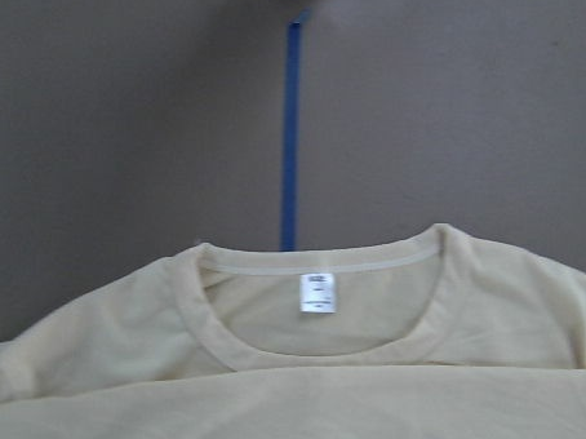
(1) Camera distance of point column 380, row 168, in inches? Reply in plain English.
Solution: The distance between the lens and point column 380, row 168 is 15.9 in.
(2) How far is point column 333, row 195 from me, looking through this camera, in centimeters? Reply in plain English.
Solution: From where the picture was taken, point column 333, row 195 is about 39.9 cm away.
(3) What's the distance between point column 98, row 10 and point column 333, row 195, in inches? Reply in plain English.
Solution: Point column 98, row 10 and point column 333, row 195 are 9.1 in apart.
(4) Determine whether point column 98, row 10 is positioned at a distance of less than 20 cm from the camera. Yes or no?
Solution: No
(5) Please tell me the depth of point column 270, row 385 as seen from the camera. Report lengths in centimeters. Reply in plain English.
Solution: Relative to the camera, point column 270, row 385 sits at a depth of 35.8 cm.
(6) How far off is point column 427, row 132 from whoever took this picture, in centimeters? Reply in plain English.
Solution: Measured from the camera, point column 427, row 132 is 41.2 cm away.
